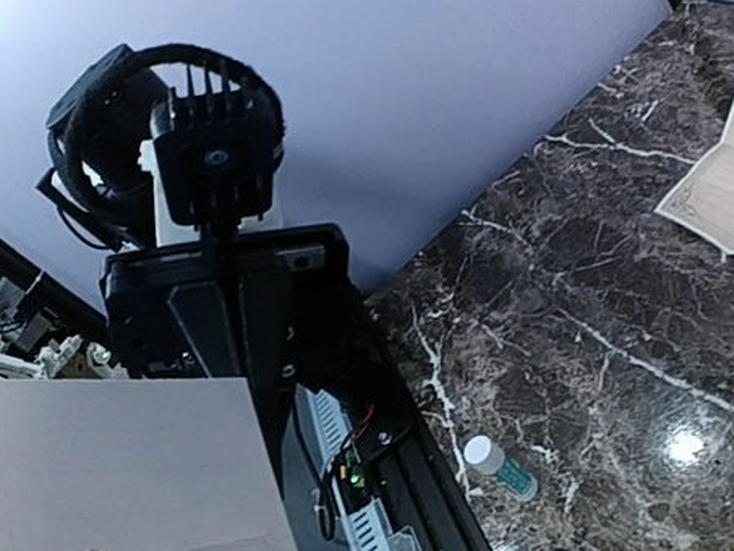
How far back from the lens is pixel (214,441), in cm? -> 14.4 cm
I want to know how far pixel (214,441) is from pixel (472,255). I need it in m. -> 0.578 m
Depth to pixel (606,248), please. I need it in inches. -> 21.4 in
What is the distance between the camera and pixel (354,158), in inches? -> 28.8 in
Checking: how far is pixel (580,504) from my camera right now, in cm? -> 39.5 cm
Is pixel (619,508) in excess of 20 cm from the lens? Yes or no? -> yes
